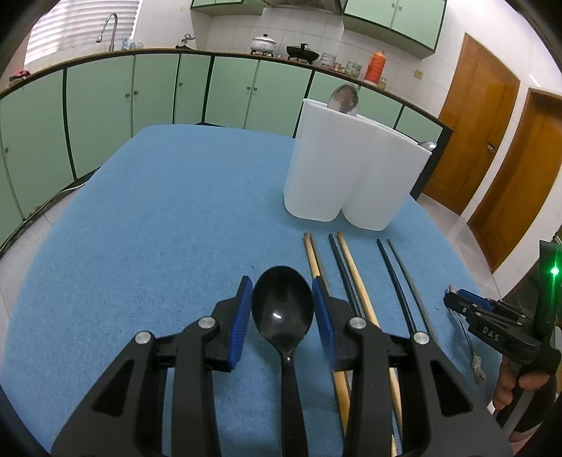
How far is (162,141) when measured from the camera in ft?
1.043

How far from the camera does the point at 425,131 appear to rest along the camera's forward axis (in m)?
1.282

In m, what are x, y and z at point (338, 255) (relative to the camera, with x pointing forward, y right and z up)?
(0.207, 0.055, -0.024)

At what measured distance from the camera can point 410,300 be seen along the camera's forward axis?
0.612 feet

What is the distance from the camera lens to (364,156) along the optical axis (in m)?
0.197

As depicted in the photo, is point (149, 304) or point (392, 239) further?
point (392, 239)

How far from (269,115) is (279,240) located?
1.750 m

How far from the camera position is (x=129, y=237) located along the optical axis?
6.39 inches

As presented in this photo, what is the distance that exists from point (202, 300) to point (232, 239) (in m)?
0.067

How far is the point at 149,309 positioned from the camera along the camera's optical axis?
0.406ft

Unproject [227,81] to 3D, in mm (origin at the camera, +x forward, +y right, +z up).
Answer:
(1539, -491, 1332)

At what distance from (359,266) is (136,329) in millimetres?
204

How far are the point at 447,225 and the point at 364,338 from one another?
223.0cm

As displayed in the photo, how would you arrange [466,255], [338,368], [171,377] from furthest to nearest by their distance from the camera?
[466,255]
[171,377]
[338,368]

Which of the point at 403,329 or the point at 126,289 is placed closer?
the point at 126,289

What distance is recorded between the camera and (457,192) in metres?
1.904

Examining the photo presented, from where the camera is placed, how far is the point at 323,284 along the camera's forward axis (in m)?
0.110

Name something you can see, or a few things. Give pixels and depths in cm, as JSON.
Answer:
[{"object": "black plastic spoon", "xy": [283, 313], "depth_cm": 10.7}, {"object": "blue tablecloth", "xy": [158, 218], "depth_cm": 18.9}, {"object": "white two-part utensil holder", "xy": [351, 169], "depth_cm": 20.5}, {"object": "metal spoon", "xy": [344, 98], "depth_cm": 20.2}]
